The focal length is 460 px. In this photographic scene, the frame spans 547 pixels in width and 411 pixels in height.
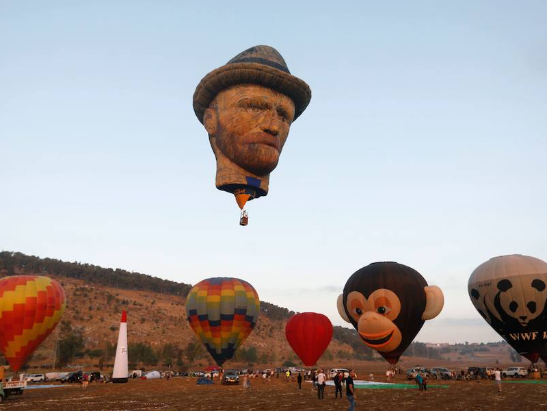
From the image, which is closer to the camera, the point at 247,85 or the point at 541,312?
the point at 247,85

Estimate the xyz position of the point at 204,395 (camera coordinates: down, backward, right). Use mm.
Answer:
(8365, -20393, -3065)

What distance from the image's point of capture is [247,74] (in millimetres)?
20451

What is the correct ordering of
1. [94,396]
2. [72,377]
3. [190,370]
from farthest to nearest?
[190,370] → [72,377] → [94,396]

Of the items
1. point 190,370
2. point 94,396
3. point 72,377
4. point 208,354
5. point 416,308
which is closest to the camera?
point 94,396

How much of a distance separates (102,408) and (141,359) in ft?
146

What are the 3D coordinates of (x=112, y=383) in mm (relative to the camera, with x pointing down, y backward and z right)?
(11734, -30472, -10621)

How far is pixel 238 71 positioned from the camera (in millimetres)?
20435

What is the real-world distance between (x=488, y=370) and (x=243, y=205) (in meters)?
22.6

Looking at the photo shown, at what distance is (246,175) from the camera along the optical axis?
20906 millimetres

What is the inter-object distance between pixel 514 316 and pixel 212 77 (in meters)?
24.3

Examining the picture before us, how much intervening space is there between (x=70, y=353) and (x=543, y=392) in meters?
48.0

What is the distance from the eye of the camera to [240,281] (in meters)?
33.6

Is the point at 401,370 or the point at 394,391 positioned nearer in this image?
the point at 394,391

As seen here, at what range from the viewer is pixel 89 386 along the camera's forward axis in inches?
1101

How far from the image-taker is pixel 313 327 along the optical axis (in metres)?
33.6

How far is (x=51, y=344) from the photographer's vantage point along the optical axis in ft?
194

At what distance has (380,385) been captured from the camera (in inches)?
1008

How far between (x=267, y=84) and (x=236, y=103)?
5.52 feet

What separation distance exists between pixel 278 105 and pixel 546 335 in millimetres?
23571

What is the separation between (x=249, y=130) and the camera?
20249 millimetres

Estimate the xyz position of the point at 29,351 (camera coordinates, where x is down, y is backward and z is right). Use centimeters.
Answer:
(826, -2631, -1388)
